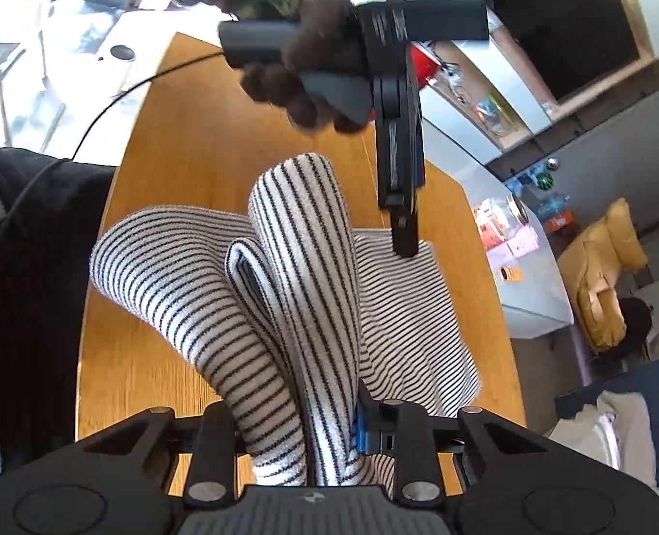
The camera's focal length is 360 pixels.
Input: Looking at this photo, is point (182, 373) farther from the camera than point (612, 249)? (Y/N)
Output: N
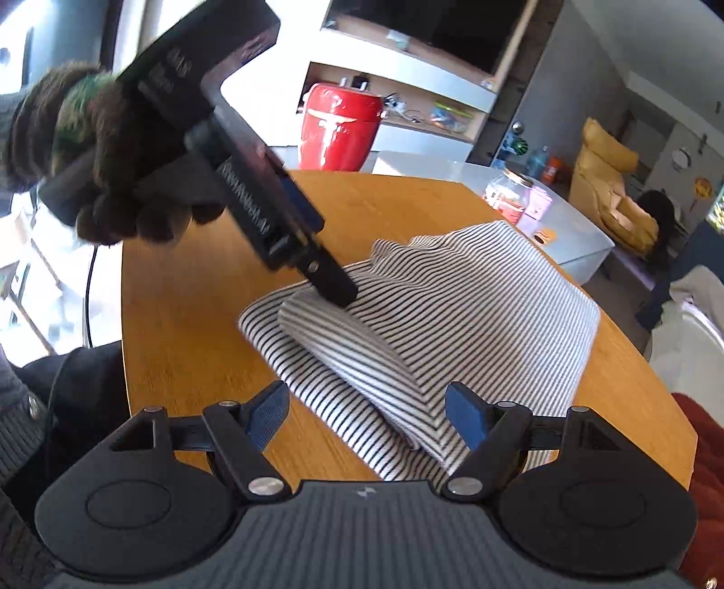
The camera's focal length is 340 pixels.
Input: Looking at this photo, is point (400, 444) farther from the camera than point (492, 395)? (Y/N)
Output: N
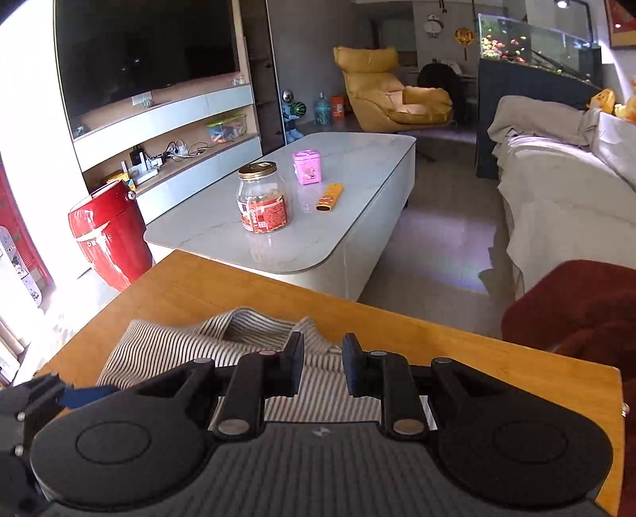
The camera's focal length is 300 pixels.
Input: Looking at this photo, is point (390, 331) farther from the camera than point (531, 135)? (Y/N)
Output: N
